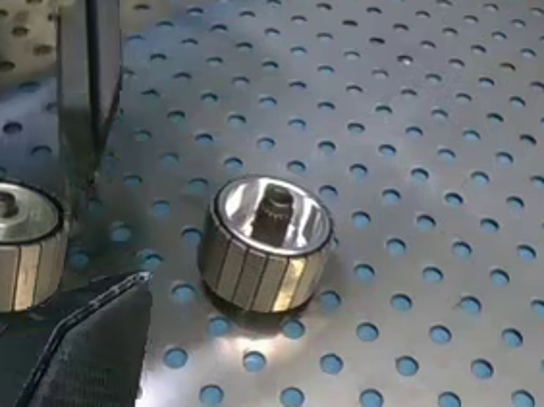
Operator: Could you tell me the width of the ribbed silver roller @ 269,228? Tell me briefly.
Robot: 0.033 meters, roughly.
